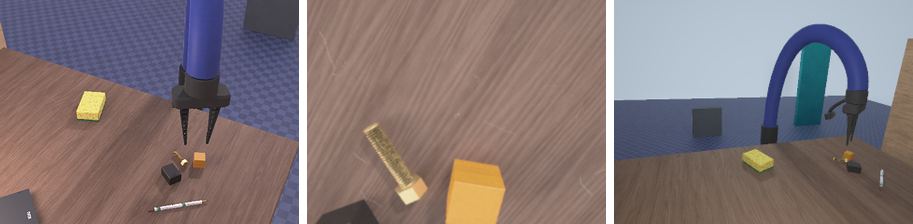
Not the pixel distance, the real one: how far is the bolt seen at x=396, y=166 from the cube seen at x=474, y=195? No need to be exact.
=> 2 inches
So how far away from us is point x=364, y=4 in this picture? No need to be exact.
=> 5 inches
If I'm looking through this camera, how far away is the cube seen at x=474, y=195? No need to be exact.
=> 5 inches
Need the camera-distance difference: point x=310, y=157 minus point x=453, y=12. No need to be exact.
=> 1 inch
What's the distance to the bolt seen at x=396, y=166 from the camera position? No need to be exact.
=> 6 inches
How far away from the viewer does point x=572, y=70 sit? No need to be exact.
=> 6 inches
